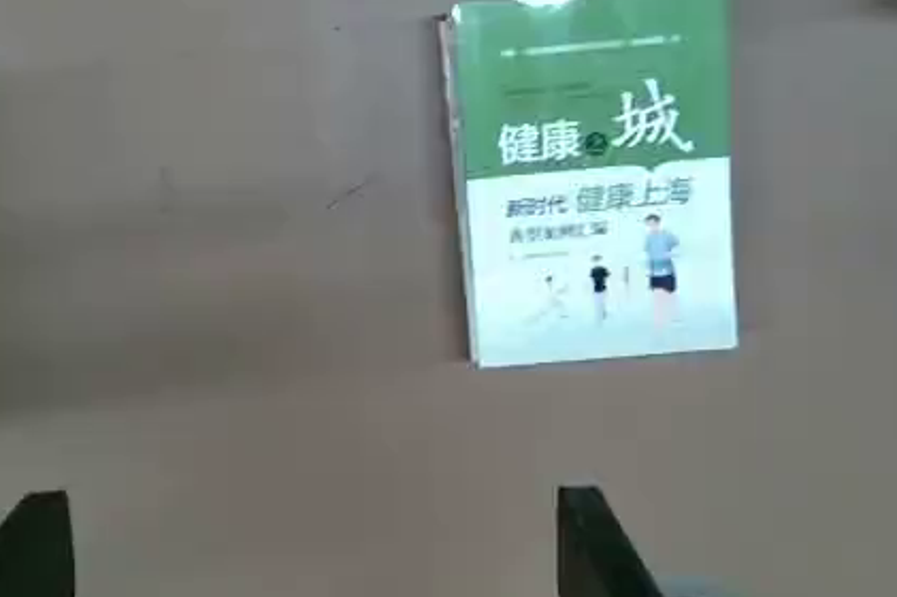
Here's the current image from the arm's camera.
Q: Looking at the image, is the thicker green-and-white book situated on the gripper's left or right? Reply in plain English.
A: To center on the thicker green-and-white book, the arm must translate right.
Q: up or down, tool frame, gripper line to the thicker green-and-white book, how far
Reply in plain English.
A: According to the wrist camera, the thicker green-and-white book sits relative to the claw's center line at 3.1 centimeters up.
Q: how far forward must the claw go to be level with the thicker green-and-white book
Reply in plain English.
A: Along the gripper's pointing direction, the thicker green-and-white book lies ahead of the fingertips by 38.5 centimeters.
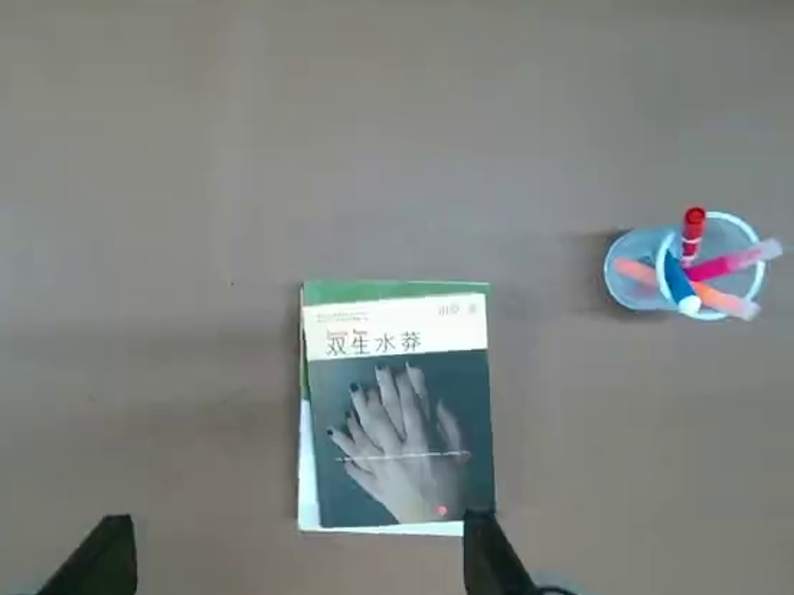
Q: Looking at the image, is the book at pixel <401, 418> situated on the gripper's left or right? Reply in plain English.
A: To center on the book at pixel <401, 418>, the arm must translate right.
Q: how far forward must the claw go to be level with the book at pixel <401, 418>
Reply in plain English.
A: Along the gripper's pointing direction, the book at pixel <401, 418> lies ahead of the fingertips by 35.3 centimeters.
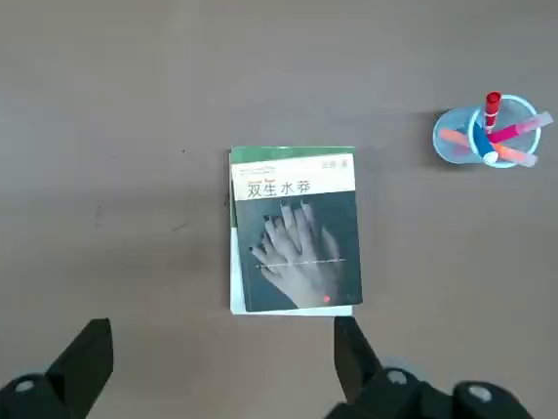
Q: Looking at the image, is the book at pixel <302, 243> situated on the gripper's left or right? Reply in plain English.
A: To center on the book at pixel <302, 243>, the arm must translate right.
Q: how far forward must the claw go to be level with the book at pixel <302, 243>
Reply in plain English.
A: Along the gripper's pointing direction, the book at pixel <302, 243> lies ahead of the fingertips by 36.2 centimeters.
